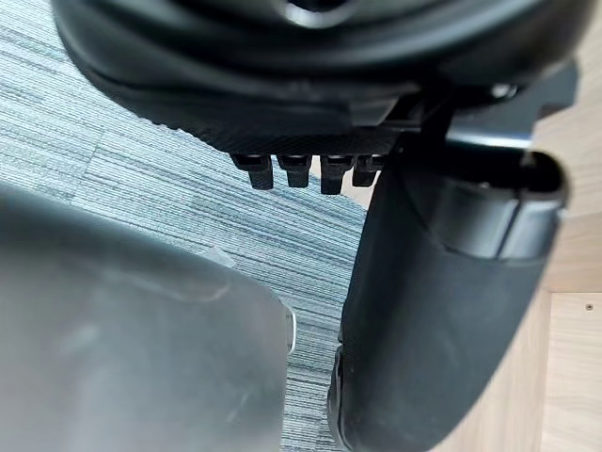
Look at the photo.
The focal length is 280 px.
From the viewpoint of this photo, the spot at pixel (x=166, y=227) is 45.4 cm away.
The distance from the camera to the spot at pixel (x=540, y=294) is 57.6 cm.
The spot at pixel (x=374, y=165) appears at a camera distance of 10.0 cm.
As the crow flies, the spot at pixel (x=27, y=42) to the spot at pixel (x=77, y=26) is 62.2 cm.
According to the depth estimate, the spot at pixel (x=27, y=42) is 42.0 cm from the camera.
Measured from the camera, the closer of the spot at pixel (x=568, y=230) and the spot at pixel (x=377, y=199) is the spot at pixel (x=377, y=199).
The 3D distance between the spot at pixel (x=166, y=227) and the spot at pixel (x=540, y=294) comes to 72.7 cm.
